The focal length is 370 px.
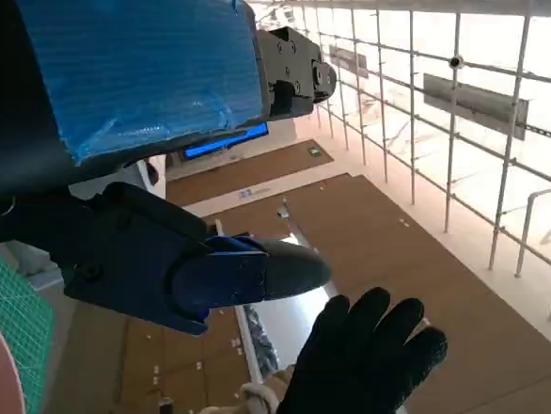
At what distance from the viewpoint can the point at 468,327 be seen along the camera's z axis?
218.4 centimetres

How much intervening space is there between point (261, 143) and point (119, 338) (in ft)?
9.879

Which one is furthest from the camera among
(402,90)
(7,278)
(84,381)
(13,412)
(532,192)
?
(402,90)

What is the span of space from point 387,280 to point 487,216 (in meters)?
1.170

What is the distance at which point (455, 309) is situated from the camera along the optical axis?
2309 millimetres

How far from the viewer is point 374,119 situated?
4.148m

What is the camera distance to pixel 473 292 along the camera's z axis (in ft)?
7.837

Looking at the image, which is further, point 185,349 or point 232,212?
point 232,212

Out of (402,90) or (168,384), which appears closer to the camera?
(168,384)

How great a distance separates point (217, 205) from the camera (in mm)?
3938

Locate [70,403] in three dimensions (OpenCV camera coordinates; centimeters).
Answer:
(-98.2, 93.8, 174.1)

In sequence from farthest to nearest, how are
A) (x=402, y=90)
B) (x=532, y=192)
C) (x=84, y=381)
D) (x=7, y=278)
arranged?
(x=402, y=90) → (x=532, y=192) → (x=84, y=381) → (x=7, y=278)

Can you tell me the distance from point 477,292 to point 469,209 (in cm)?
101.8

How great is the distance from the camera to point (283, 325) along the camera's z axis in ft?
8.740

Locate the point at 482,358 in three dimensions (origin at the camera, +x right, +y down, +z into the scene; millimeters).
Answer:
(1138, 834, 2013)

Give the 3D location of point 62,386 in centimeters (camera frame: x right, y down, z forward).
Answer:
(-100.9, 84.9, 172.5)

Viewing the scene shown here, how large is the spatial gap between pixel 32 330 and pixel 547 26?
2.947 metres

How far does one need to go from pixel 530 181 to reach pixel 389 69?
1.746 metres

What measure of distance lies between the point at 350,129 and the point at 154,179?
364.2 cm

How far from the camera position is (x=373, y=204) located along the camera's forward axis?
10.970 ft

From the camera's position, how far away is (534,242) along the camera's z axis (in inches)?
107.47

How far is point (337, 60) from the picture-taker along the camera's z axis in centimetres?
451.4

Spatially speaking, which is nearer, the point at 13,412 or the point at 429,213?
the point at 13,412
